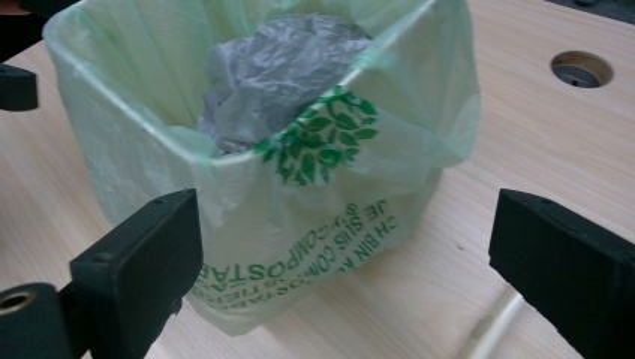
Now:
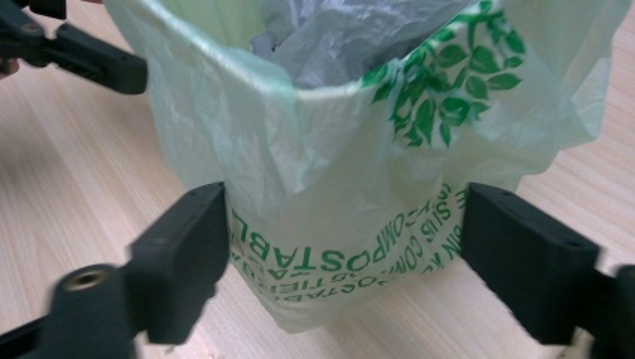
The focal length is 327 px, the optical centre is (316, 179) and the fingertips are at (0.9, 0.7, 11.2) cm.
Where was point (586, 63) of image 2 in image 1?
[458, 101]
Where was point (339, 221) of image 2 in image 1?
[254, 241]
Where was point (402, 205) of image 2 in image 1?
[309, 225]
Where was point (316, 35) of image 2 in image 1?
[242, 102]
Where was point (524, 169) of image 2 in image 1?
[408, 188]
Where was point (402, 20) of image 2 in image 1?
[301, 89]
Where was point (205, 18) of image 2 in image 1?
[162, 82]
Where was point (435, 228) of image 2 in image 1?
[348, 238]
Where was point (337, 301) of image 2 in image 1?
[276, 301]
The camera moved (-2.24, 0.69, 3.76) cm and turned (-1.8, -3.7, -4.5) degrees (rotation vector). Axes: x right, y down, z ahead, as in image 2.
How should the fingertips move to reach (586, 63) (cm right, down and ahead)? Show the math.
Match in image 1: (458, 101)
Lens distortion: small
Without the rotation = (458, 101) rotated by (1.8, 3.7, 4.5) degrees = (491, 100)
Disparity in x = 491 - 586 = -95 px
Pixels from centre = 491 - 316 = 175 px
Depth = (focal length · move right - pixels from centre · move ahead) / disparity = (327 · (-2.24) - 175 · 3.76) / (-95) = (-732.48 - 658) / (-95) = -1390.48 / (-95) = 14.6 cm
Right of the camera = (x - centre x) · depth / focal length = (586 - 316) · 14.6 / 327 = 12.1 cm
Down from the camera = (y - centre y) · depth / focal length = (63 - 179) · 14.6 / 327 = -5.2 cm
Offset = (right, down, depth) - fingertips = (12.1, -5.2, 14.6) - (0.9, 0.7, 11.2) = (11.2, -5.9, 3.4) cm
Between the fingers? no
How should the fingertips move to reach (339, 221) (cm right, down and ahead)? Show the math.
Match in image 1: (254, 241)
Lens distortion: small
Without the rotation = (254, 241) rotated by (1.8, 3.7, 4.5) degrees = (272, 226)
Disparity in x = 272 - 339 = -67 px
Pixels from centre = 272 - 316 = -44 px
Depth = (focal length · move right - pixels from centre · move ahead) / disparity = (327 · (-2.24) - (-44) · 3.76) / (-67) = (-732.48 - (-165.44)) / (-67) = -567.04 / (-67) = 8.5 cm
Right of the camera = (x - centre x) · depth / focal length = (339 - 316) · 8.5 / 327 = 0.6 cm
Down from the camera = (y - centre y) · depth / focal length = (221 - 179) · 8.5 / 327 = 1.1 cm
Offset = (right, down, depth) - fingertips = (0.6, 1.1, 8.5) - (0.9, 0.7, 11.2) = (-0.3, 0.4, -2.7) cm
Between the fingers? maybe
